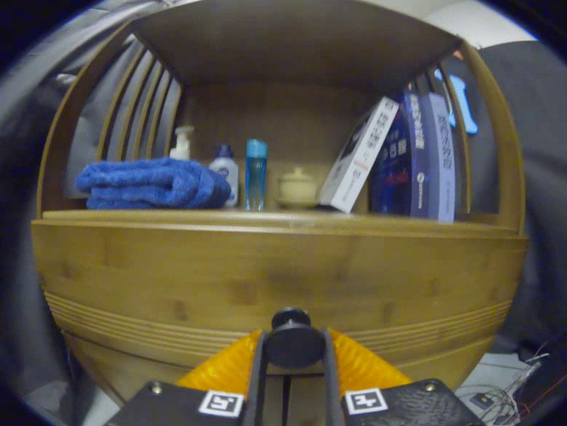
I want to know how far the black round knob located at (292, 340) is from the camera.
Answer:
115 millimeters.
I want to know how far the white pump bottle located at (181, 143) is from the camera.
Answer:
439 millimeters.
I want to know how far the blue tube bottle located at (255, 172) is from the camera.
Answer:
438 millimeters.
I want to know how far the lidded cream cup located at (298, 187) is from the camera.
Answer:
418 millimeters.
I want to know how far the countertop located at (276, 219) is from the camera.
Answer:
165 millimeters.
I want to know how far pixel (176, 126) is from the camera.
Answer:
513 millimeters.
